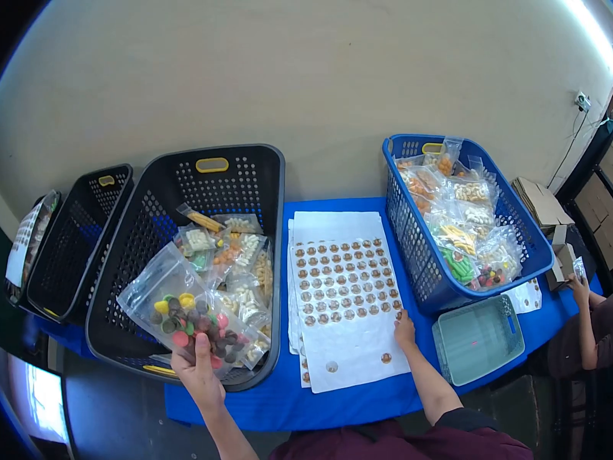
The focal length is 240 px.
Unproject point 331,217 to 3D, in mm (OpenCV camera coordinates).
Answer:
(93, -46, 874)

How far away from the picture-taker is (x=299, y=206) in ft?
2.946

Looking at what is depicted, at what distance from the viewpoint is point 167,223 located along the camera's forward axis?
0.677m

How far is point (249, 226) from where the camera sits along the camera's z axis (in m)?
0.759

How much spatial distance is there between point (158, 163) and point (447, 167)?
0.961 meters

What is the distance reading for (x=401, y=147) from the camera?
700mm

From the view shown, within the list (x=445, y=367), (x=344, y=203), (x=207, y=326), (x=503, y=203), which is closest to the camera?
(x=207, y=326)

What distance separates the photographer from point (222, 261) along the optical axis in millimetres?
657

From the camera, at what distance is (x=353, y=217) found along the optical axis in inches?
34.46

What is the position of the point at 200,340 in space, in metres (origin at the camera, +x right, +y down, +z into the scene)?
(-0.121, 0.122, 0.224)

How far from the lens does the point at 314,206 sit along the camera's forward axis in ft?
2.964

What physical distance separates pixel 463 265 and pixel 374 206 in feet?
1.517

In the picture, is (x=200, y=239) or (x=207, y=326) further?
(x=200, y=239)

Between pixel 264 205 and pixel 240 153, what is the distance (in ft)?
0.619

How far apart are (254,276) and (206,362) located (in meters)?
0.442

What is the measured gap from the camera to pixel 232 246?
2.270 ft

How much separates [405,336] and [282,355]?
341mm

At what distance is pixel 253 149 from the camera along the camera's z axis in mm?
589

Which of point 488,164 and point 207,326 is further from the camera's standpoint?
point 488,164

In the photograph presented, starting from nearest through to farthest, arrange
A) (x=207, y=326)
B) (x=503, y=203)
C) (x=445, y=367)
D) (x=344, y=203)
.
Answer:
(x=207, y=326) < (x=445, y=367) < (x=503, y=203) < (x=344, y=203)

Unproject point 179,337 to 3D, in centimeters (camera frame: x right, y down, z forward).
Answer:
(-14.8, 12.1, 22.1)

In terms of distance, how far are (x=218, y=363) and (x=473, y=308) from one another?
2.512 feet
